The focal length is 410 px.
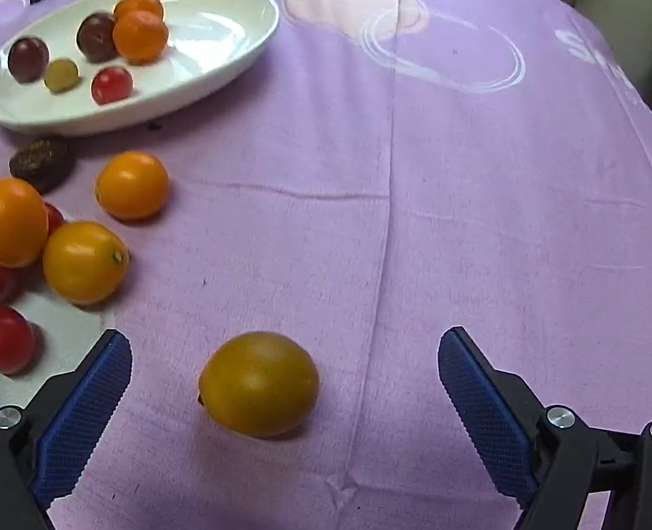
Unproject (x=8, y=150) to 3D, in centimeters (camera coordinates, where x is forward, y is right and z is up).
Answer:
(21.2, -21.9, 7.5)

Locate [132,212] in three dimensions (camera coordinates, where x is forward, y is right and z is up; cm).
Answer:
(18.2, -9.4, 2.4)

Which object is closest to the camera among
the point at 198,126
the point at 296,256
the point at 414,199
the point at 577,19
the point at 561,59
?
the point at 296,256

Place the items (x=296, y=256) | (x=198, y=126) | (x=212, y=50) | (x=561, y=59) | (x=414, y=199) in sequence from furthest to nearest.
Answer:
(x=561, y=59), (x=212, y=50), (x=198, y=126), (x=414, y=199), (x=296, y=256)

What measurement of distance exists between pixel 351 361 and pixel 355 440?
0.033 meters

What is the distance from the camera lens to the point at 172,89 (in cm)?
19.7

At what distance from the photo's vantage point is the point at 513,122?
0.839ft

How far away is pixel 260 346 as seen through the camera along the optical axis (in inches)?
5.29

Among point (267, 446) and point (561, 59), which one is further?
point (561, 59)

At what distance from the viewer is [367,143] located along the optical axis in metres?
0.237

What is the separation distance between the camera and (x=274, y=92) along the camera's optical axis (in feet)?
0.856

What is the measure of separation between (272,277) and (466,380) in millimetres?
106

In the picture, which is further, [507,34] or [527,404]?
[507,34]

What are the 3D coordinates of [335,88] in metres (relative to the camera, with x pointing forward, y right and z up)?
(0.267, 0.009, 0.123)

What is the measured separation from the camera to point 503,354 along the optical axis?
167mm

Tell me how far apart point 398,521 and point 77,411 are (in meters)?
0.116

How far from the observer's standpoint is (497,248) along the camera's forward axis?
0.198 m

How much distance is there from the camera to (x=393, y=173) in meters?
0.224

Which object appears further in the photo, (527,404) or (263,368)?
(263,368)

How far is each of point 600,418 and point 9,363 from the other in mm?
260

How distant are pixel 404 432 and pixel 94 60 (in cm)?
34.4

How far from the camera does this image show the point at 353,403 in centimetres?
15.4

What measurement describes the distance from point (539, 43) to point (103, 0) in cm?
45.3
